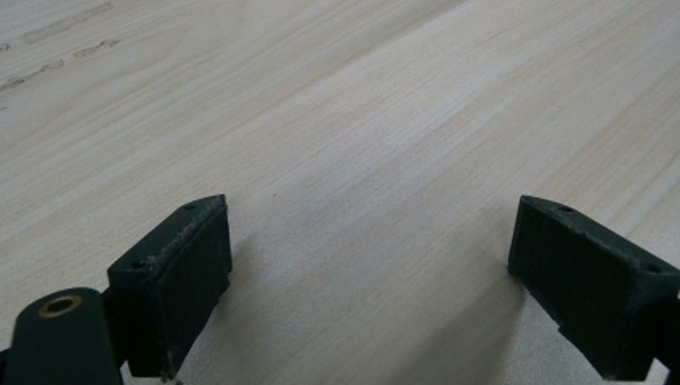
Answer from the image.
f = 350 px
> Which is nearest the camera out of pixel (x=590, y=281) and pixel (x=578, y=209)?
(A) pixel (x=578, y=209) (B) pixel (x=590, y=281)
(B)
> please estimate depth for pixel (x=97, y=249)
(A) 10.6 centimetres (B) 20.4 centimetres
(A)
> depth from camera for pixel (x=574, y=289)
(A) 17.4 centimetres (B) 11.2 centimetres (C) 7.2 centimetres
(C)
